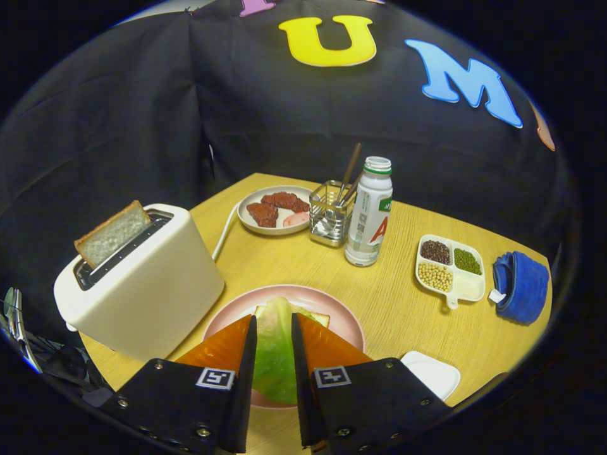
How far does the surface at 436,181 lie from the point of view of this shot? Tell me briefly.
I'd say 494 mm.
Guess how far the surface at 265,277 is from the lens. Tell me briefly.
Approximately 336 mm.
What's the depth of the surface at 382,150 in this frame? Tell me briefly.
It's about 525 mm away.
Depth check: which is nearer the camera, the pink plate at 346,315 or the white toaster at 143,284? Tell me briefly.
The white toaster, by the look of it.
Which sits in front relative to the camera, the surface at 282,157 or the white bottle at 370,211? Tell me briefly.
Looks like the white bottle at 370,211.
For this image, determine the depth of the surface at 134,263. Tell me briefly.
149 mm.
